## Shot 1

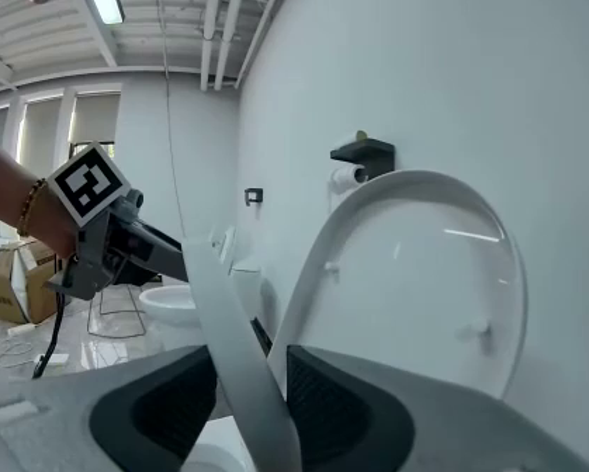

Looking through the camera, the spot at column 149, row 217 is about 216 cm away.
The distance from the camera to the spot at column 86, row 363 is 76 cm.
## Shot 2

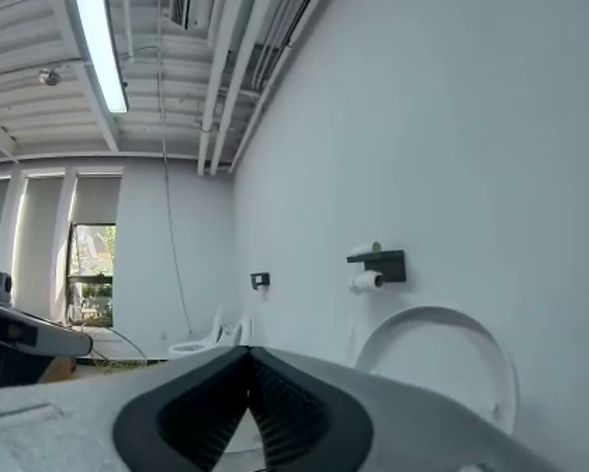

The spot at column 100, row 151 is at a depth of 190 cm.
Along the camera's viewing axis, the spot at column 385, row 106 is 70 cm out.
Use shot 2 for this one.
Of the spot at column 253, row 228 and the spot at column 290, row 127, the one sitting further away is the spot at column 253, row 228.
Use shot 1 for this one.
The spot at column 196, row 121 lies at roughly 225 cm from the camera.
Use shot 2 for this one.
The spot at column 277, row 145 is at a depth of 153 cm.
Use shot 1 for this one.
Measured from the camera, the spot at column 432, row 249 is 26 cm away.
